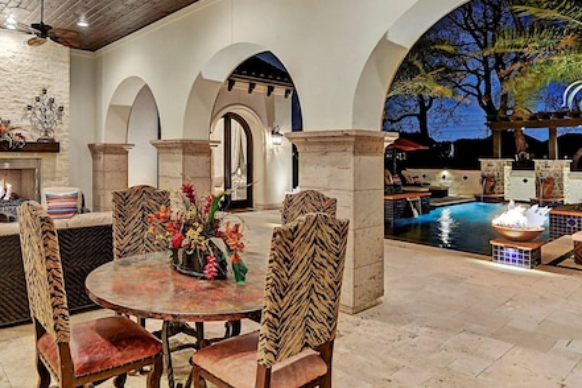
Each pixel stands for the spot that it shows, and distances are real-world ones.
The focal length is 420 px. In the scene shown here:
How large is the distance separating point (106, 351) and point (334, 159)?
2704 millimetres

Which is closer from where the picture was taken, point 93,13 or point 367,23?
point 367,23

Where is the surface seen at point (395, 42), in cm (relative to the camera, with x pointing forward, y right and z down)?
(390, 95, -141)

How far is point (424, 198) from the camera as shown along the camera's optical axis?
1180cm

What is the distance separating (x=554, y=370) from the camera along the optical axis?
10.6 feet

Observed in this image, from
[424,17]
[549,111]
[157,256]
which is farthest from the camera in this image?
[549,111]

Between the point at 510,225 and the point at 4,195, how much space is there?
792 centimetres

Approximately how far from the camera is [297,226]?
1.82m

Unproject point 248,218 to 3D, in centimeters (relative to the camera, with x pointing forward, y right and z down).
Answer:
(983, -101, 55)

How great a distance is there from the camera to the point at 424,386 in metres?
2.91

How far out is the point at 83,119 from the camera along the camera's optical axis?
8.38 metres

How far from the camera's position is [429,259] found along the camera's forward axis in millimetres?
6361

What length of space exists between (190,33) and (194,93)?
843mm

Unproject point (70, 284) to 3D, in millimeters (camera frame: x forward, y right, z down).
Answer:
(3720, -2012, 821)

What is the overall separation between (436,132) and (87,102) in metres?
12.9

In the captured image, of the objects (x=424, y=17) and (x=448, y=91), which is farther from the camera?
(x=448, y=91)

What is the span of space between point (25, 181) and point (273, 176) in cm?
606

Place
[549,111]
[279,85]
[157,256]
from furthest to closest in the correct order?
[549,111] → [279,85] → [157,256]

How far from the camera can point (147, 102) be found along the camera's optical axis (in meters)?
9.75

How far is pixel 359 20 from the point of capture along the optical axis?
12.6 feet

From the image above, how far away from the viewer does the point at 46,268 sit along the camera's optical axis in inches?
74.2

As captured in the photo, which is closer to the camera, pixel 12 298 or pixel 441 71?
pixel 12 298

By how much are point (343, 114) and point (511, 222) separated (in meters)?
3.47
